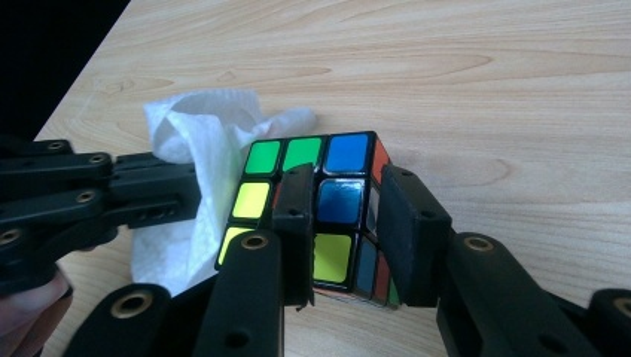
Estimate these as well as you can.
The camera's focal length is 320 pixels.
Give me the range from the camera to point (435, 298). Use millimeters.
=> 76 millimeters
does the camera sit more than 300 millimeters from point (500, 55)
Reply YES or NO.
=> NO
the depth at point (496, 128), in millimeters?
=> 152 millimeters
Camera-to-cube @ (328, 207) range, in millimeters?
=> 93 millimeters
I want to know how far point (79, 217) is from the camera. Use millimeters.
=> 108 millimeters
Estimate the camera's range to point (95, 290). Use millimeters.
=> 231 millimeters
What's the camera's distance to point (58, 189), in millimeters?
=> 125 millimeters
